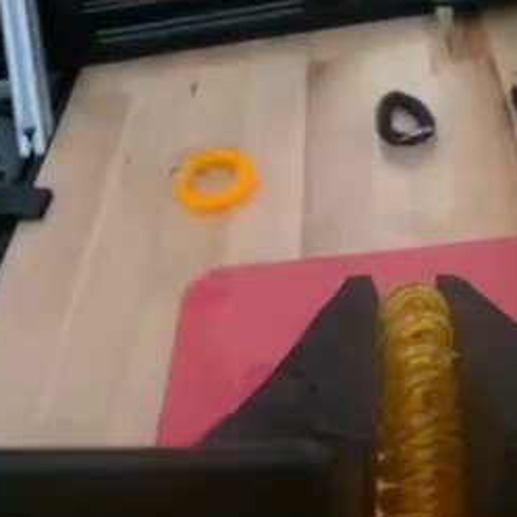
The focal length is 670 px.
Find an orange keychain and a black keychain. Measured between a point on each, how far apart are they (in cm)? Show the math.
Orange keychain: pixel (216, 158), depth: about 45.8 cm
Black keychain: pixel (395, 102), depth: about 46.3 cm
Offset in the image plane: about 12.8 cm
Depth offset = 46.3 - 45.8 = 0.5 cm
Distance = sqrt(offset in the image plane^2 + depth offset^2) = sqrt(12.8^2 + 0.5^2) = 12.8 cm
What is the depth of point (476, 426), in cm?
7.3
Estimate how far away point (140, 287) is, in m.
0.396
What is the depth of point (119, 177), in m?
0.468
